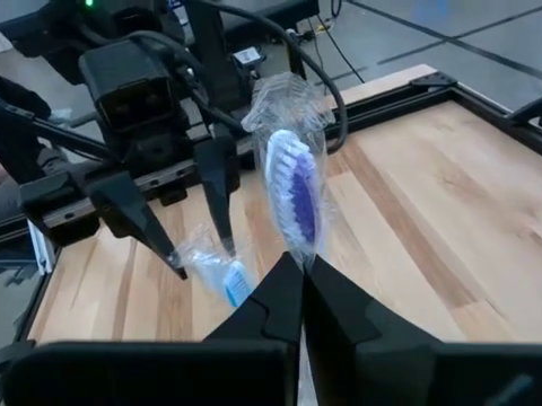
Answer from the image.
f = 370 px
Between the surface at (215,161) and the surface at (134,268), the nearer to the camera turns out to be the surface at (215,161).
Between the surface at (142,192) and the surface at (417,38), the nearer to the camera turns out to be the surface at (142,192).
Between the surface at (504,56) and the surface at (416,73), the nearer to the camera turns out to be the surface at (416,73).
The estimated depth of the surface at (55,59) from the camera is 249 millimeters.
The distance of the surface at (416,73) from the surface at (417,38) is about 2885 millimeters.
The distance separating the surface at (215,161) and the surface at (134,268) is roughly 344 millimeters.
